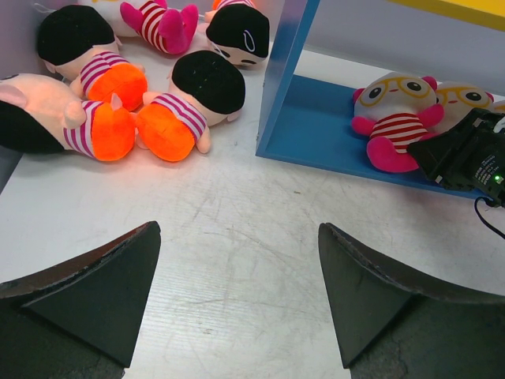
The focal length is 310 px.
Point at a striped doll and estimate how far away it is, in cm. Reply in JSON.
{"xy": [169, 29], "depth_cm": 49.8}
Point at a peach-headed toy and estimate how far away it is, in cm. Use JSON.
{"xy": [458, 98], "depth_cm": 50.2}
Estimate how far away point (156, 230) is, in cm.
14.5
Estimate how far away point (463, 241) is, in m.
0.484
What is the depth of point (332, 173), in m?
0.503
